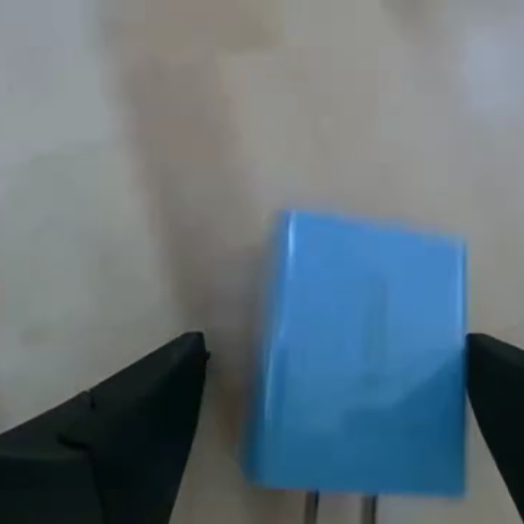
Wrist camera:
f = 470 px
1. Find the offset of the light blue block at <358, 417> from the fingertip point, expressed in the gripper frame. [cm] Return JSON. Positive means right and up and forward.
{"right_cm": 0.3, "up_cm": -0.2, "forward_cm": -2.2}
